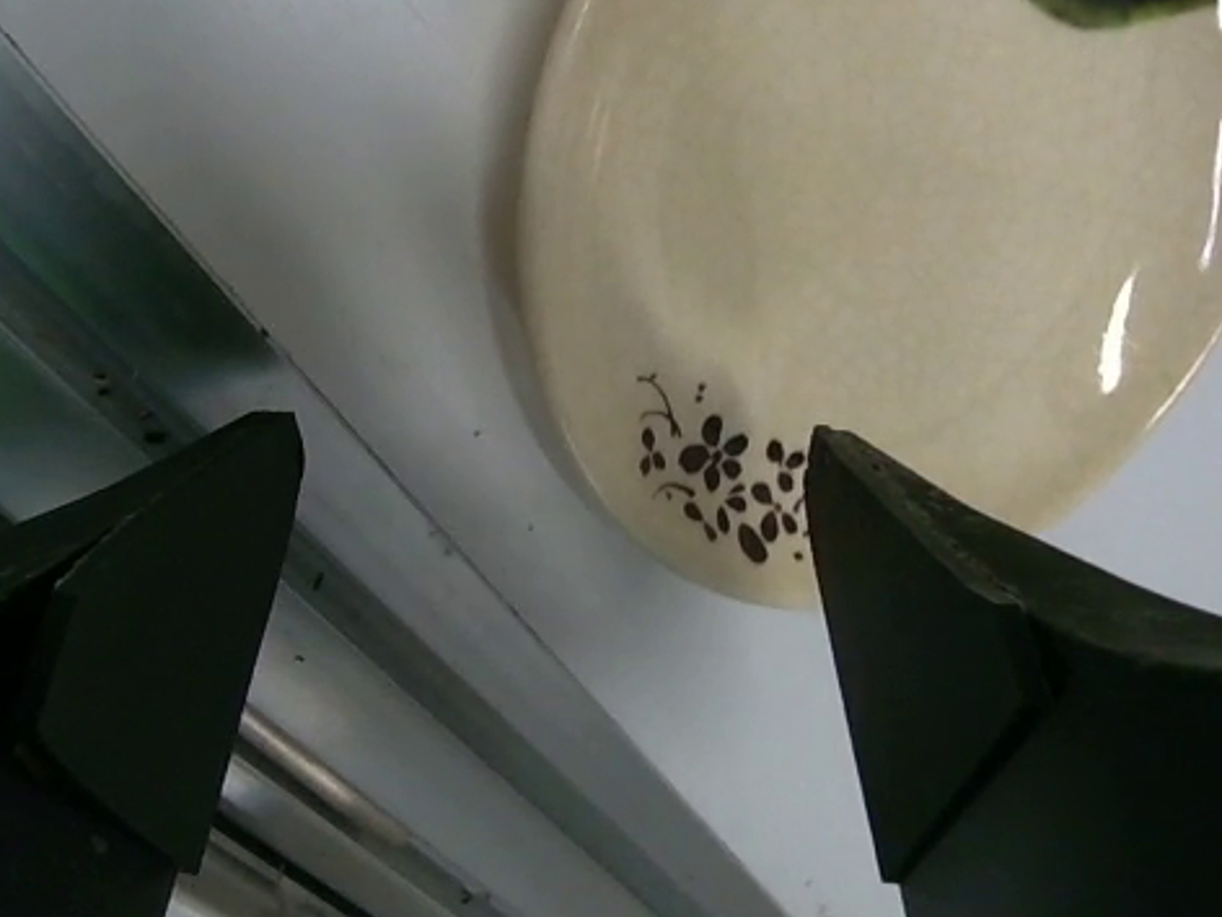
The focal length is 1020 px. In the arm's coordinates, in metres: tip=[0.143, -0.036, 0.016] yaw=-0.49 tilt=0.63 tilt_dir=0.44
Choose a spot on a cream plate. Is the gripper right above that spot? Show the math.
Cream plate: at (928, 84)
Where the gripper would land: (510, 406)
Gap right in the picture: about 0.074 m
Gap up in the picture: about 0.046 m
Picture right, in the arm's axes = (cos(yaw), sin(yaw)) = (cos(-0.49), sin(-0.49)) = (0.882, -0.471)
Picture up, in the arm's axes = (-sin(yaw), cos(yaw)) = (0.471, 0.882)
Move = gap right * picture right + gap up * picture up = 0.074 * (0.882, -0.471) + 0.046 * (0.471, 0.882) = (0.087, 0.006) m
Goal = tip + move = (0.143, -0.036) + (0.087, 0.006) = (0.230, -0.030) m
Length of the move = sqrt(0.087^2 + 0.006^2) = 0.087 m
Lined up (within 0.02 m)? 0.087 >= 0.02, so no
